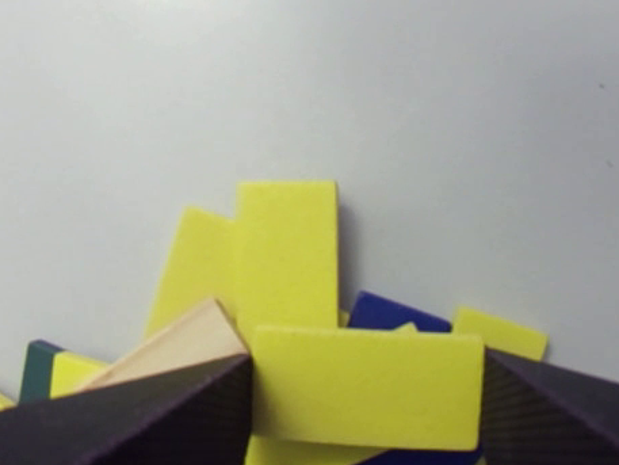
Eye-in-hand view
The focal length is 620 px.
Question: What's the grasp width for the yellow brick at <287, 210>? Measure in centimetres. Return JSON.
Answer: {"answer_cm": 2.1}

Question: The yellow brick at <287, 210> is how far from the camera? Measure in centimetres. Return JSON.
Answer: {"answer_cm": 12.6}

